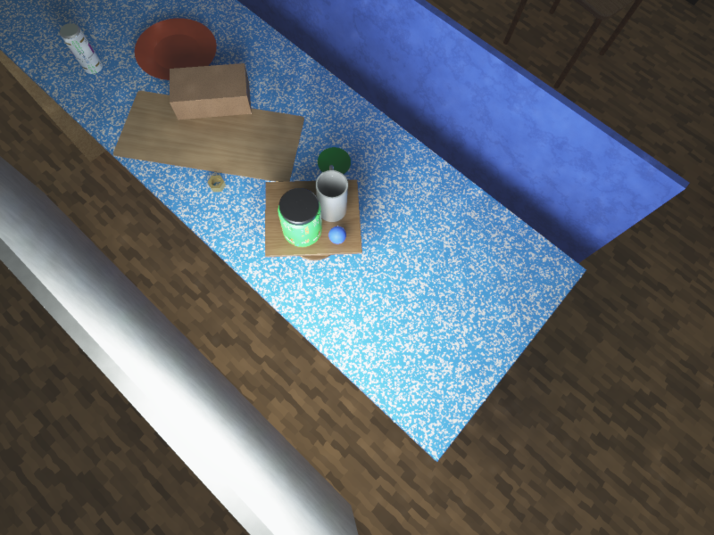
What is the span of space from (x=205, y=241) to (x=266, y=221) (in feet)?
0.677

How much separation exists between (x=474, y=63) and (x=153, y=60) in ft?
3.023

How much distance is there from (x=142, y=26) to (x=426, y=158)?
0.958 m

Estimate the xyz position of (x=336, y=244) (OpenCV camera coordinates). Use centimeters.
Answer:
(-4.6, -5.2, 105.3)

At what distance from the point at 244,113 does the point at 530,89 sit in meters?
0.761

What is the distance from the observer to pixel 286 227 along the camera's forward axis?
0.969 metres

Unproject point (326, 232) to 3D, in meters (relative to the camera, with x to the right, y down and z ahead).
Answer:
(-0.071, -0.082, 1.063)

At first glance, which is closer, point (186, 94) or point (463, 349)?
point (463, 349)

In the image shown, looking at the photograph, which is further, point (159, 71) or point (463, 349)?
point (159, 71)

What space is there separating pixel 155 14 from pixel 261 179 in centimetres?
67.9

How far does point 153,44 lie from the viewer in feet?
4.488

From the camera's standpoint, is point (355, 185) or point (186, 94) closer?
point (355, 185)

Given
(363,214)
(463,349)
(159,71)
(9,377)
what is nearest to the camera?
(463,349)

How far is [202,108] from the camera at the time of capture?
125.6 cm

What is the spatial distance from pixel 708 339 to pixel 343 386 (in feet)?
5.276

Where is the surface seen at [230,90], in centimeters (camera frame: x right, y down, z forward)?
(-34.2, -47.9, 124.0)

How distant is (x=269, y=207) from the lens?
1.078 m

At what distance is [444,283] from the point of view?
1159 mm

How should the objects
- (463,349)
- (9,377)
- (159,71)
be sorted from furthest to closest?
(9,377) → (159,71) → (463,349)

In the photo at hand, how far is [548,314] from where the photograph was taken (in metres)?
1.144

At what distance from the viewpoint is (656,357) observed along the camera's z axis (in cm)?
196.6

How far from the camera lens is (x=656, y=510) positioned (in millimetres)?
1759

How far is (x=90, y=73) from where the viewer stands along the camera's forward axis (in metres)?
1.321
